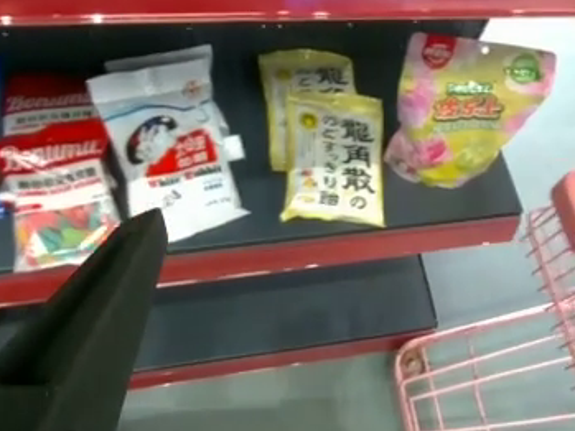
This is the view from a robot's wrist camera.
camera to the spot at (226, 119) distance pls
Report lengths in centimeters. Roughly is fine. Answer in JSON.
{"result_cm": 74}
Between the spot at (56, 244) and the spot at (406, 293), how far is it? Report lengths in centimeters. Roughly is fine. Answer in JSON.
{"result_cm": 68}
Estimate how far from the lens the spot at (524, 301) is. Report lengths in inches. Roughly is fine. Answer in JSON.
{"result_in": 47}
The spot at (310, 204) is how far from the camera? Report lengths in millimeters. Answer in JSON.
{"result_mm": 671}
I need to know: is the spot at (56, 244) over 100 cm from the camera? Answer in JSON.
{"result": false}
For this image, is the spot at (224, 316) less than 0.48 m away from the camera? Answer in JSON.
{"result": false}
